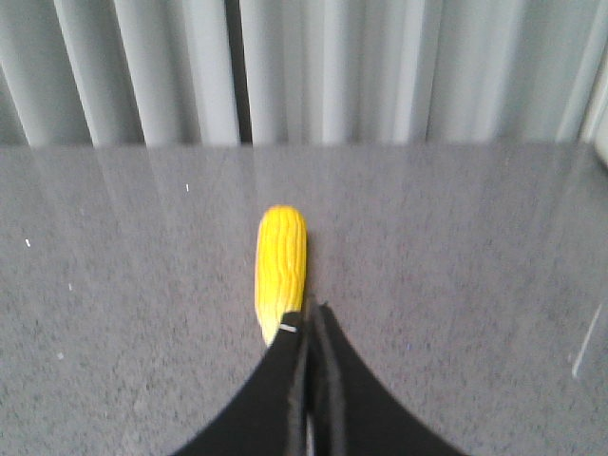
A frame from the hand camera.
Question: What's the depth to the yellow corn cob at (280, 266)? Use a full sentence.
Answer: The yellow corn cob at (280, 266) has a depth from the camera of 0.431 m.

